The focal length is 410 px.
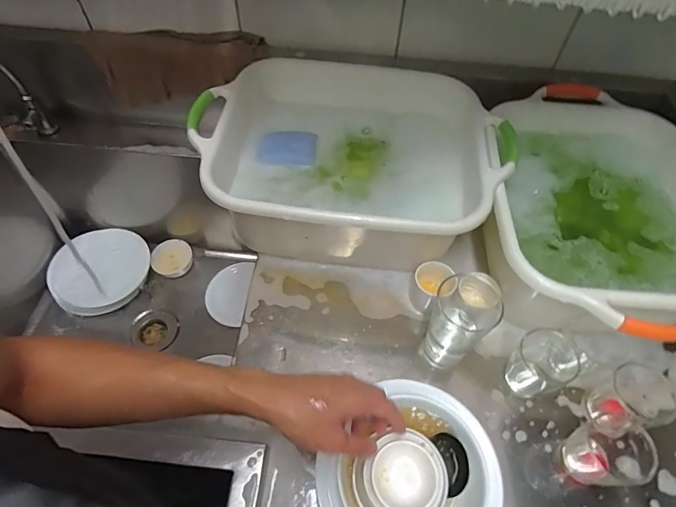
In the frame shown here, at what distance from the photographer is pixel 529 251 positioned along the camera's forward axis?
2.039ft

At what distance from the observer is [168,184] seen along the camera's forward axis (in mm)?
1040

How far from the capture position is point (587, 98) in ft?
2.422

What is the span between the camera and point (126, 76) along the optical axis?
834mm

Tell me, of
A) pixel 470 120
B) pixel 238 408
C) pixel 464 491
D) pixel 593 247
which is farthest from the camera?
pixel 470 120

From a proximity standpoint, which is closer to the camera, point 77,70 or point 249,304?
point 249,304

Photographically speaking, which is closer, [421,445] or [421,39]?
[421,445]

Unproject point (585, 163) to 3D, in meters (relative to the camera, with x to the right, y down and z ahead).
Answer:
(0.434, -0.158, 0.721)

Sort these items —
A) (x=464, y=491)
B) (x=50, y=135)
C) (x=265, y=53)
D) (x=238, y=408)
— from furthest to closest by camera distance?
(x=50, y=135)
(x=265, y=53)
(x=464, y=491)
(x=238, y=408)

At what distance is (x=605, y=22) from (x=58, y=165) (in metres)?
1.160

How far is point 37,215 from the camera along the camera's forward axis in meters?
1.060

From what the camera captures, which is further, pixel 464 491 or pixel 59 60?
pixel 59 60

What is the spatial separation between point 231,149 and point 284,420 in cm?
47.4

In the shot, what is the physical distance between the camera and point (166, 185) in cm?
104.4

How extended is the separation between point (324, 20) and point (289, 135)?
229mm

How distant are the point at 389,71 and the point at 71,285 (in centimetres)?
89.7

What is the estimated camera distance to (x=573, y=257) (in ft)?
1.982

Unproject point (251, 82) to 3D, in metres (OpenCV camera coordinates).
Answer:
(-0.150, -0.298, 0.716)

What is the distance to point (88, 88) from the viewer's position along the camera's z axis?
2.830 ft

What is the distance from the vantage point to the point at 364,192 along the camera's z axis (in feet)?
2.318

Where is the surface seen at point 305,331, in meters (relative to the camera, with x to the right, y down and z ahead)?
(-0.053, 0.125, 0.663)

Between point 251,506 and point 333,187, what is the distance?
480mm

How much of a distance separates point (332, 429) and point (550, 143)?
24.85 inches
